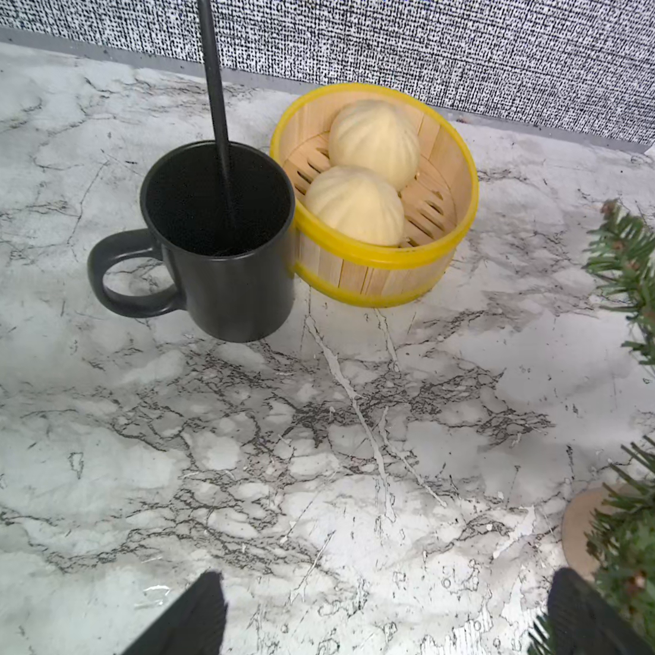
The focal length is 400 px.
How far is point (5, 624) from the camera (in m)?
0.210
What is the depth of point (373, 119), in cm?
30.4
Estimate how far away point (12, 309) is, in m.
0.266
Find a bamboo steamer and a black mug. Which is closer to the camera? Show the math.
Bamboo steamer: at (383, 255), depth ≈ 27.0 cm
Black mug: at (229, 279), depth ≈ 22.1 cm
Comparison: 22.1 < 27.0
Answer: black mug
